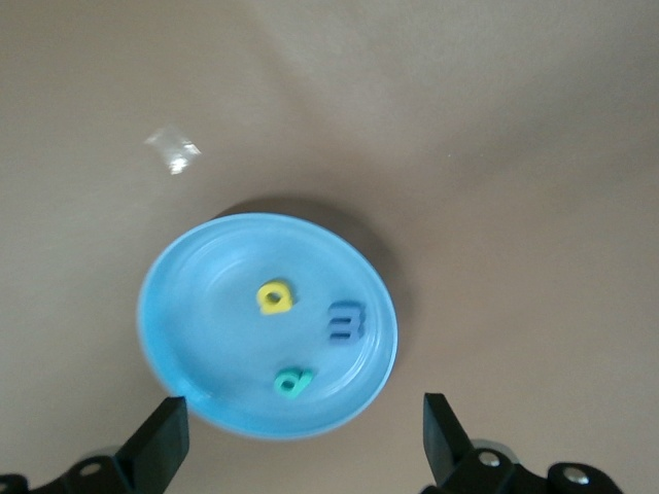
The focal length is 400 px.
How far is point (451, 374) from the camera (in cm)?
33.7
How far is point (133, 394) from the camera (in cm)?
36.2
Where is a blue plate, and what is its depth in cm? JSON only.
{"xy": [220, 354], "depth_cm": 33.5}
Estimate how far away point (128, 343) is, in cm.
34.3
